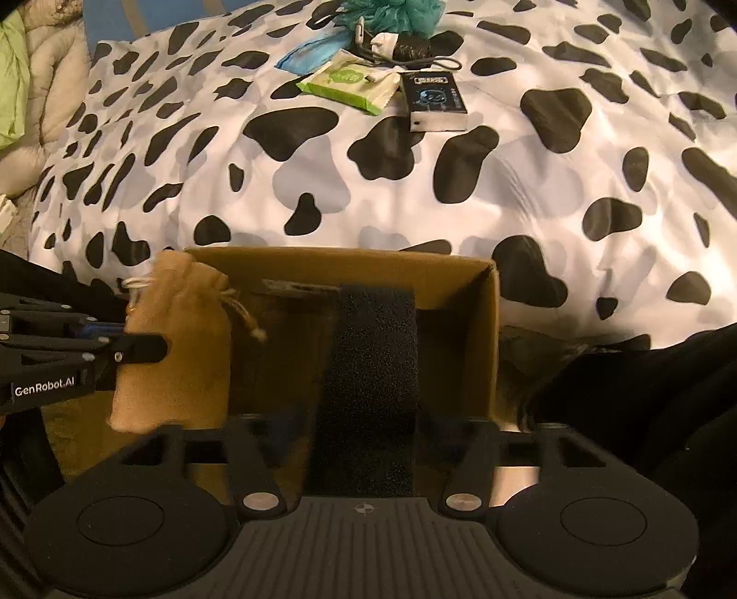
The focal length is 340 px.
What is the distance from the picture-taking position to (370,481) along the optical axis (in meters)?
0.098

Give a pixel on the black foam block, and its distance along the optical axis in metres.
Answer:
(371, 382), 0.117 metres

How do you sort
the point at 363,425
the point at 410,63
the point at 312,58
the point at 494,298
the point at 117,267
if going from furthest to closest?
the point at 117,267, the point at 312,58, the point at 410,63, the point at 494,298, the point at 363,425

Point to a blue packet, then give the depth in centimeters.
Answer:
(308, 53), 34.2 centimeters

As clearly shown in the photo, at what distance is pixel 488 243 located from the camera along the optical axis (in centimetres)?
25.3

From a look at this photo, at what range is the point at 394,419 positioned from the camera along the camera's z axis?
0.362 ft

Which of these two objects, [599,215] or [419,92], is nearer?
[599,215]

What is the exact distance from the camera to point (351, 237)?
0.920 feet

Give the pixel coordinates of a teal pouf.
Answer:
[395,14]

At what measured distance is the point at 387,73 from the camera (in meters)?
0.282

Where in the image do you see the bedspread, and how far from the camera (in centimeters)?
(529, 194), 23.2 centimeters

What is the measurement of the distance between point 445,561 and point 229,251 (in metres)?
0.270

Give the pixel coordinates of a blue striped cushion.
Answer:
(124, 18)

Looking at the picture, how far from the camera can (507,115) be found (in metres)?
0.248

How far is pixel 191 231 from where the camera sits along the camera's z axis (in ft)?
1.047

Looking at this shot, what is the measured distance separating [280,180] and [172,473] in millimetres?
286

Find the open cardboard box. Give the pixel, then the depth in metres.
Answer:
(484, 332), 0.208 metres

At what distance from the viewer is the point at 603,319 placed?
0.820ft

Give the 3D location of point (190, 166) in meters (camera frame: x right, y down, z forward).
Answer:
(-0.194, -0.171, 0.323)

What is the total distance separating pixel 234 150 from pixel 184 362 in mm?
227

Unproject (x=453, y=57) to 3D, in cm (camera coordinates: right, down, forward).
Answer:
(9.9, -29.0, 29.2)

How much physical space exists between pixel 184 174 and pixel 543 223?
36.4 centimetres

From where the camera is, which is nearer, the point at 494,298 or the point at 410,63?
the point at 494,298
